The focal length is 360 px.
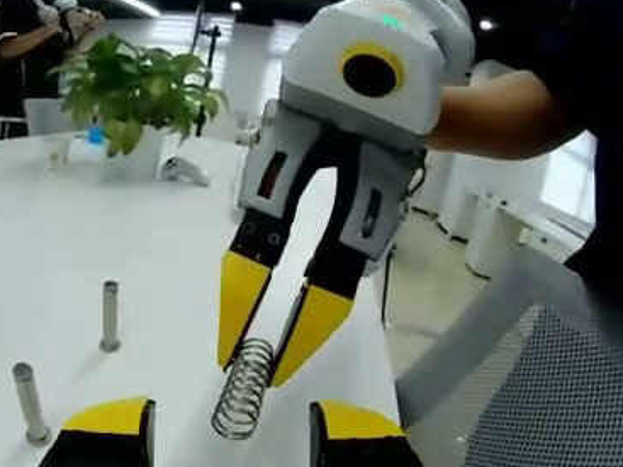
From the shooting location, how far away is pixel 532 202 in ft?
11.79

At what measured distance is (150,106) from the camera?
668 millimetres

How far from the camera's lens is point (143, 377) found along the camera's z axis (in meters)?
0.22

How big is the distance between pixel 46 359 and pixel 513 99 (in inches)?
18.10

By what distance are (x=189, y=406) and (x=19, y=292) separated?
0.667ft

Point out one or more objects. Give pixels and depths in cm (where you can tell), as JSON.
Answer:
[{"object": "green leafy plant", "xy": [138, 87], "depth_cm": 65.2}, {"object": "person", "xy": [36, 53]}]

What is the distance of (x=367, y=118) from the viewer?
160mm

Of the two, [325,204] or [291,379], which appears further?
[325,204]

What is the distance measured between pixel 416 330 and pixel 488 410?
205.3 cm

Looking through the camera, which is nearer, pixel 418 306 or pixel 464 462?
pixel 464 462

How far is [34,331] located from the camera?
0.22 meters

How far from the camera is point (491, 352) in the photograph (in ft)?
0.84

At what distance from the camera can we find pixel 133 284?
0.34 metres

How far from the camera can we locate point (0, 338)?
0.19m

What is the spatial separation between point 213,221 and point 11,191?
38.7 centimetres

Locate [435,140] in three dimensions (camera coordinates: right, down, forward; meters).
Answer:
(0.106, -0.076, 0.282)

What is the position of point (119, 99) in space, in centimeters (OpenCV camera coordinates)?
(-39.1, -28.8, 63.9)

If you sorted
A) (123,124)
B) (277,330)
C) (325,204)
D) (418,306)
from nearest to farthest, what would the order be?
1. (277,330)
2. (123,124)
3. (325,204)
4. (418,306)
